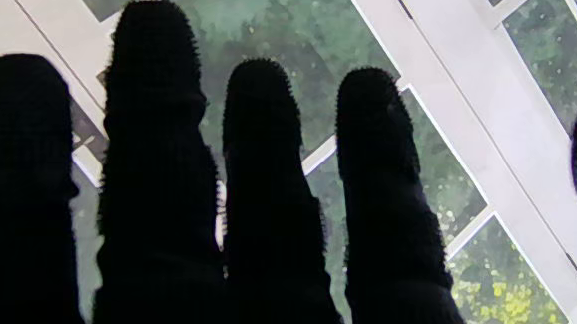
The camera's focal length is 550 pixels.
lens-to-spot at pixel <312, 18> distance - 20.0 inches.
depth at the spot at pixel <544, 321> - 25.3 inches.
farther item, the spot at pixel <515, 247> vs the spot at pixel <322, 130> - The spot at pixel <515, 247>.
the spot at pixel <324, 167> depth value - 20.6 inches.
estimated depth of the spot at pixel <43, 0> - 16.3 inches.
